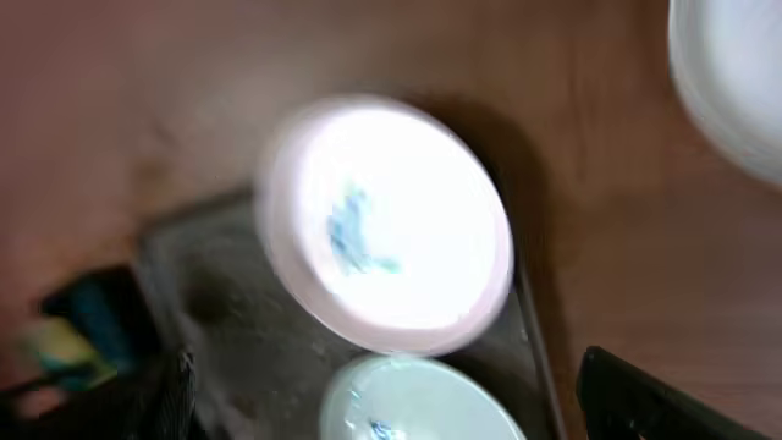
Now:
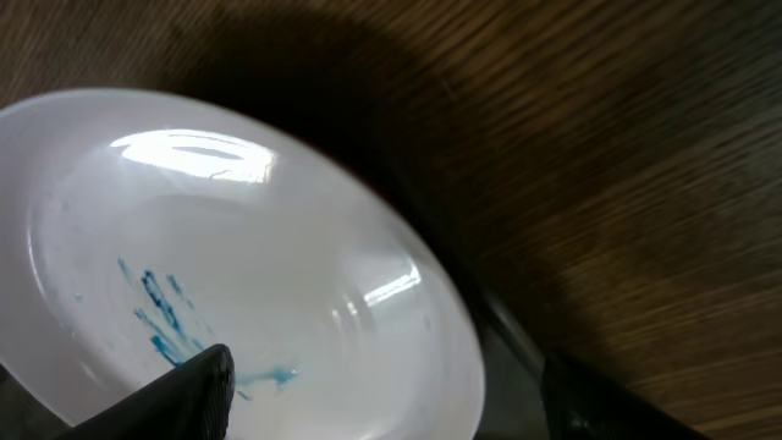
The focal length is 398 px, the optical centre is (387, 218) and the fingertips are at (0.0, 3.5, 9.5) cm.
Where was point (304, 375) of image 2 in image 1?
[399, 270]
